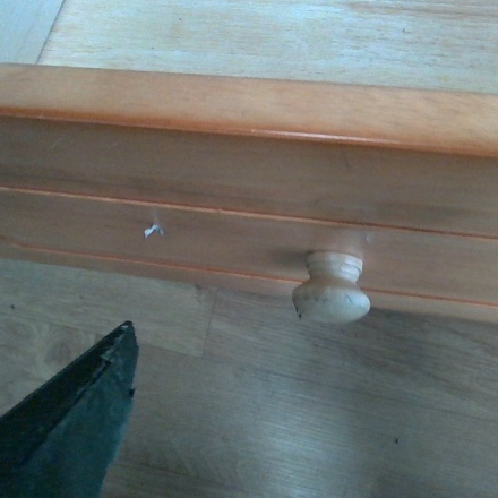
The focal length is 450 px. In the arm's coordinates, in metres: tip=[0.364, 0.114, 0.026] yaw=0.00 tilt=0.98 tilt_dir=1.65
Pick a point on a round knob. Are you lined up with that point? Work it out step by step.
Round knob: pixel (332, 289)
Where the gripper would land, going straight down: (327, 422)
Offset right in the image: about 0.006 m
Offset up in the image: about 0.020 m
Image right, in the arm's axes = (cos(yaw), sin(yaw)) = (cos(0.00), sin(0.00)) = (1.000, 0.000)
Image up, in the arm's axes = (-sin(yaw), cos(yaw)) = (0.000, 1.000)
Move = offset right * image right + offset up * image up = 0.006 * (1.000, 0.000) + 0.020 * (0.000, 1.000) = (0.006, 0.020) m
Target = tip + move = (0.364, 0.114) + (0.006, 0.020) = (0.370, 0.134) m
Length of the move = sqrt(0.006^2 + 0.020^2) = 0.021 m
Lined up (within 0.02 m)? 0.021 >= 0.02, so no
